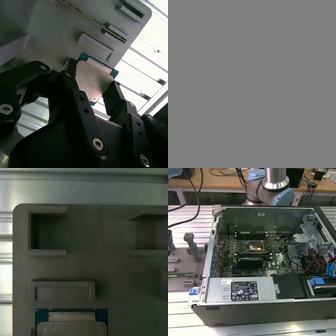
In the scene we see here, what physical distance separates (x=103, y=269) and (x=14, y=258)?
3.28 inches

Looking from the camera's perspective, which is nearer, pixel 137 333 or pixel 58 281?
pixel 58 281

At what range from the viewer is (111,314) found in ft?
0.785

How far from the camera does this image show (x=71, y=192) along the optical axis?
23.7 centimetres

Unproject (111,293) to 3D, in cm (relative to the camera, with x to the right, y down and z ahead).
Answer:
(2.6, 3.9, 23.9)

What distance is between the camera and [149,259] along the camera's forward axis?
24.3 cm

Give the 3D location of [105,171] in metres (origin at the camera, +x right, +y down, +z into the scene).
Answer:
(0.020, -0.077, 0.242)

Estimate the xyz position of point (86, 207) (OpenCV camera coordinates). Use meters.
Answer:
(0.002, -0.042, 0.234)

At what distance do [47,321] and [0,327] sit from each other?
4.20 inches

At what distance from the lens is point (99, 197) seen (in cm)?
24.1

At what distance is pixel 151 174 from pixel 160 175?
0.033 ft

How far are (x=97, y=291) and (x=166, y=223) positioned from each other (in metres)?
0.086

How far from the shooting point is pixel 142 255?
222 millimetres

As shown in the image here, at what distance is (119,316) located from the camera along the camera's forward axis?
9.46 inches

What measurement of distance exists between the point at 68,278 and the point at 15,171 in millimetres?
113

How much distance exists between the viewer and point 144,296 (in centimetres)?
24.3

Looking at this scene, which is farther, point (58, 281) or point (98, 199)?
point (98, 199)

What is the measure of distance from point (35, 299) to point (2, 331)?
0.051m

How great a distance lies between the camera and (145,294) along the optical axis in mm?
243

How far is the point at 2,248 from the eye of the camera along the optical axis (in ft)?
0.757

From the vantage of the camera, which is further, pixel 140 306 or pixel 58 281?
pixel 140 306
